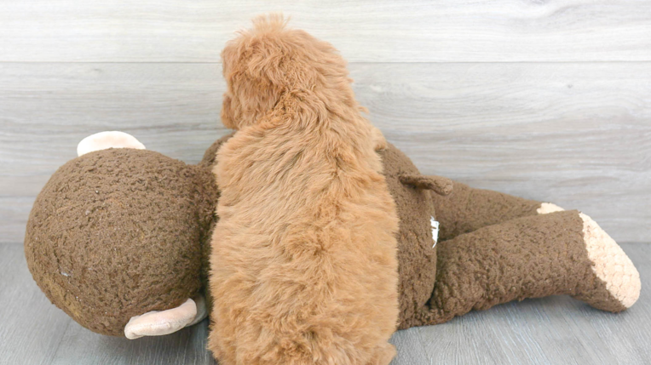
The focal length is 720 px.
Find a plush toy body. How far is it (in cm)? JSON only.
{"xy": [165, 230], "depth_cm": 67.3}
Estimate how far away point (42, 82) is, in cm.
86.4
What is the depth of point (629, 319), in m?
0.79
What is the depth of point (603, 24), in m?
0.85
